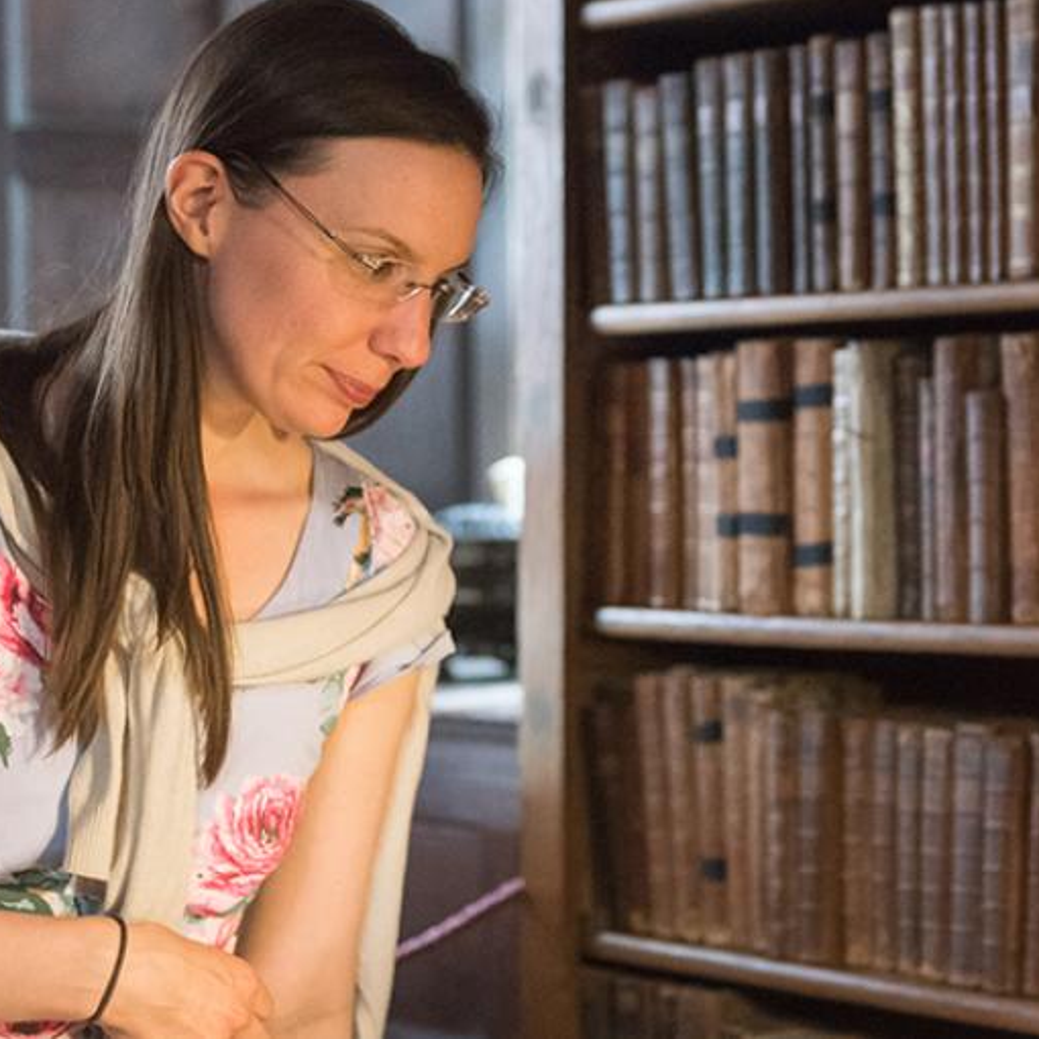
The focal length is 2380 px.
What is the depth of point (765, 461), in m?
2.902
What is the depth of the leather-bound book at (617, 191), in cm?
304.1
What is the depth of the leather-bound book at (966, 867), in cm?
271.3
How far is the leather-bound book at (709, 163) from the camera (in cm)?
294.9
